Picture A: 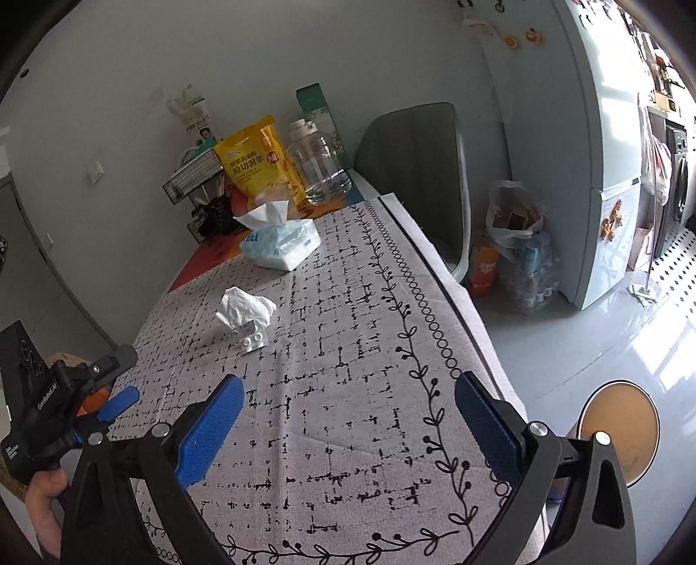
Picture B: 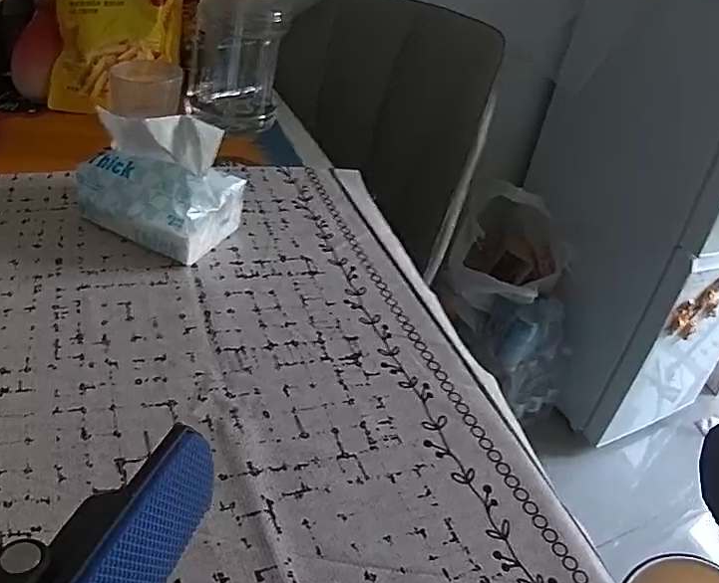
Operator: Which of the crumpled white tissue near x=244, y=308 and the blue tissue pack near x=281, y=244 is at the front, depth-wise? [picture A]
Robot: the crumpled white tissue
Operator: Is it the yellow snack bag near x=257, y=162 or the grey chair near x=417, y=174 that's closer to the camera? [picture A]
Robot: the yellow snack bag
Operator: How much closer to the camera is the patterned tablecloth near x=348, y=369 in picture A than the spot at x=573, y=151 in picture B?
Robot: 107.9 centimeters
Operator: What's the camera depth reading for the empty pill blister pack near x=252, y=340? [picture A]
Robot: 33.6 centimeters
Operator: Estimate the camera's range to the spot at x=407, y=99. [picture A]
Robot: 81.3 centimeters
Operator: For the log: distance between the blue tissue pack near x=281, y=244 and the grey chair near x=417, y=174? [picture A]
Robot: 62.1 centimeters
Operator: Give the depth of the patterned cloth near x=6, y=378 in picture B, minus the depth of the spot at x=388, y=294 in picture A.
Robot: 6.2 centimeters
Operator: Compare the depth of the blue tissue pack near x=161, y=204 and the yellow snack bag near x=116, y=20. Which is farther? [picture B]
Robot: the yellow snack bag
